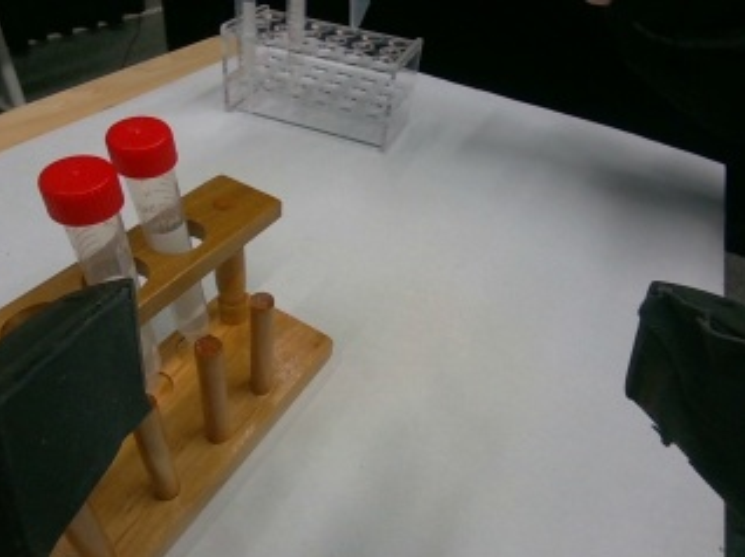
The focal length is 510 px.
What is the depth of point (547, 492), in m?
0.223
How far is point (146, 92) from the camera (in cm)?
48.2
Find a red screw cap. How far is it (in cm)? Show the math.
Pixel: (139, 134)
Edge pixels: (111, 154), (173, 140)
Apparent span = sqrt((173 - 111)^2 + (154 - 140)^2) = 64 px
Real span: about 1.9 cm
Depth = focal length * real span / apparent span = 510 * 1.9 / 64 = 15.1 cm
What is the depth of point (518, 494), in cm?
22.1
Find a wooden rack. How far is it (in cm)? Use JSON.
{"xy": [233, 211], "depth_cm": 21.3}
